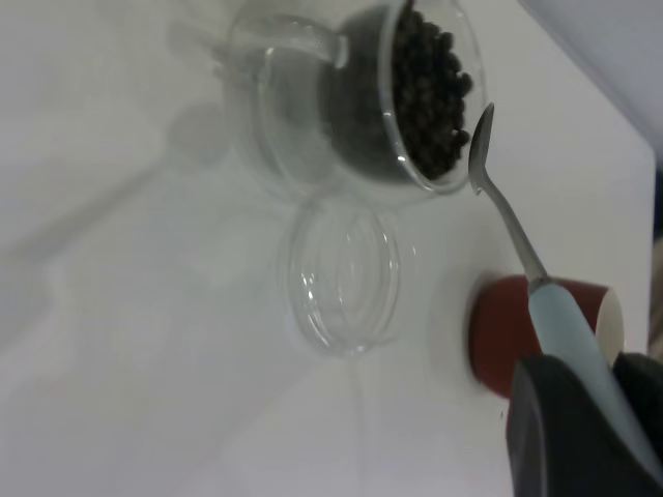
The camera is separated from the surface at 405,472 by 394 millimeters.
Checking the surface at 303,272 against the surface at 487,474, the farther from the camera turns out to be the surface at 487,474.
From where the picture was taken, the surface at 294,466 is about 314 millimeters away.
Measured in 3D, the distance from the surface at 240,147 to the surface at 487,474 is 336 millimeters.
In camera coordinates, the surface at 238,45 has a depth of 283 millimeters.
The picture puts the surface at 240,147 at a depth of 284 millimeters.
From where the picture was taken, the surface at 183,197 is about 260 millimeters away.
